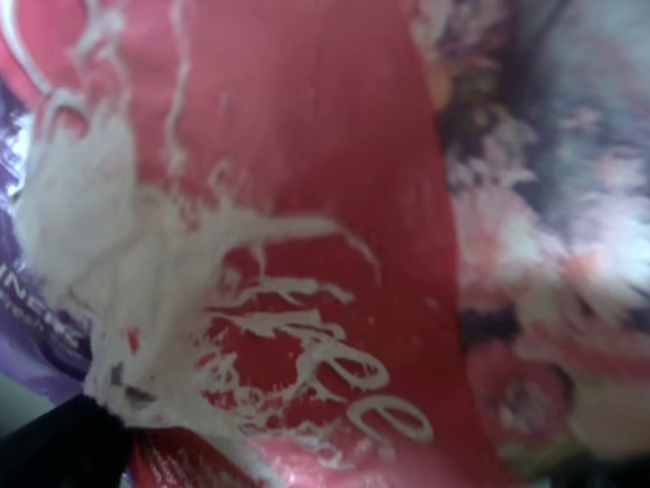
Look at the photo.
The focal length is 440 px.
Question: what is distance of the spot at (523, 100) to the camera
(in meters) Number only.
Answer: 0.090

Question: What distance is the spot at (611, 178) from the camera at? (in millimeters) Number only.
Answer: 86

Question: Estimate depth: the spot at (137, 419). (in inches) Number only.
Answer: 3.1

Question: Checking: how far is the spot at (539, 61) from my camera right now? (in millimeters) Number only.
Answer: 89

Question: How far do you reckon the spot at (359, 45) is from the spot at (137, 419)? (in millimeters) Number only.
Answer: 85

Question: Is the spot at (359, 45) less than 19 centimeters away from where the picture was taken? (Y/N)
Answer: Y

